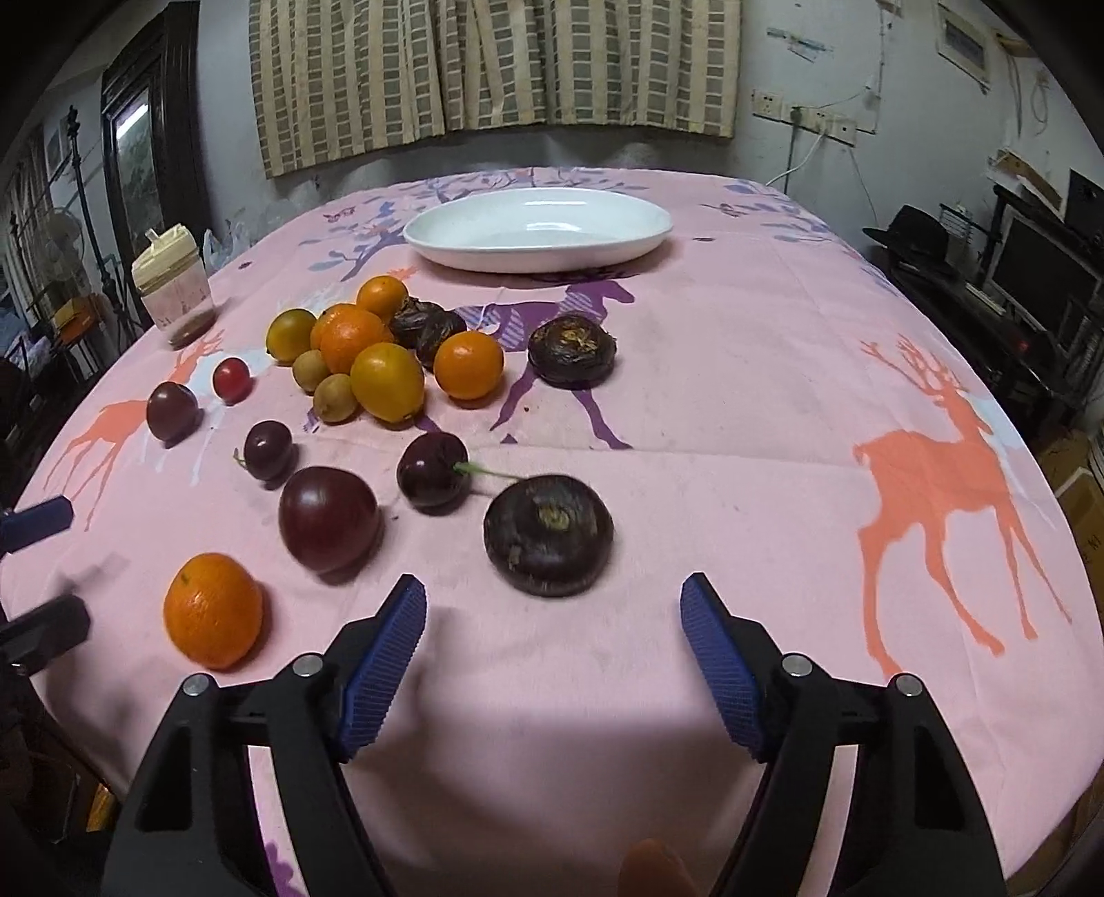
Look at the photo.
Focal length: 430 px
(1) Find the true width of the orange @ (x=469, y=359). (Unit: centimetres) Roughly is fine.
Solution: Approximately 3 centimetres.
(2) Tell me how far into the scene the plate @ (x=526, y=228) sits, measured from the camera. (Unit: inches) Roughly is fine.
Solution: The depth is 16 inches.
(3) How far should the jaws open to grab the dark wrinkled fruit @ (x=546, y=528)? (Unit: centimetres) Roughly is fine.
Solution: roughly 4 centimetres
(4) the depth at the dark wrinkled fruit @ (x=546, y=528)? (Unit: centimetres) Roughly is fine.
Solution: It's about 14 centimetres away.
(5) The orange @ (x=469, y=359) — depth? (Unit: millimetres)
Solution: It's about 193 millimetres away.
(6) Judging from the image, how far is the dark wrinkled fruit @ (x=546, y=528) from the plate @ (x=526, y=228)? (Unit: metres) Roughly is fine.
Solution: approx 0.38 metres
